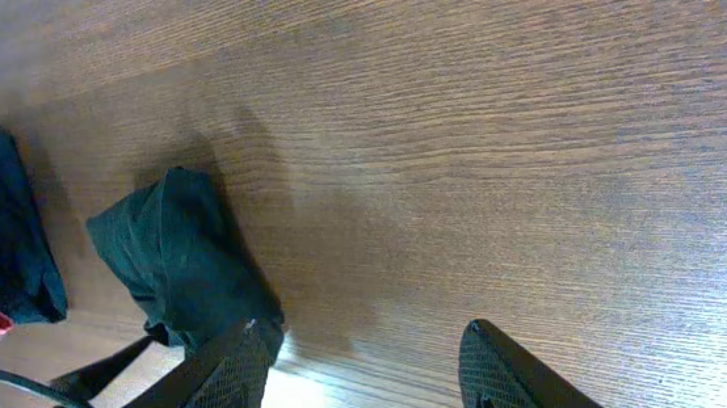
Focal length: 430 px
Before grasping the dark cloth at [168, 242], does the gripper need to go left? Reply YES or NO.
YES
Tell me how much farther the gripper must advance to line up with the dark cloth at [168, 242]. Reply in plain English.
The axial distance from the jaws to the dark cloth at [168, 242] is 206mm.
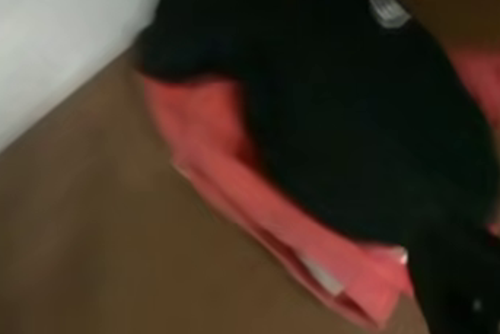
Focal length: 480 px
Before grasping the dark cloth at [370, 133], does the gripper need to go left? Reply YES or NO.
NO
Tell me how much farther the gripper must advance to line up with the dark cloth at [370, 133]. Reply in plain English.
The axial distance from the jaws to the dark cloth at [370, 133] is 212mm.
